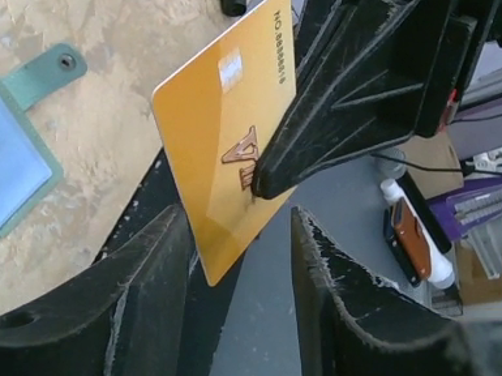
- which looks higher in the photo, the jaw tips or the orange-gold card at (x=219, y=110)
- the orange-gold card at (x=219, y=110)
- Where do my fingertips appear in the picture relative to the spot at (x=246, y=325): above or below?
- above
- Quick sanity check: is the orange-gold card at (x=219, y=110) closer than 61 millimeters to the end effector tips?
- yes
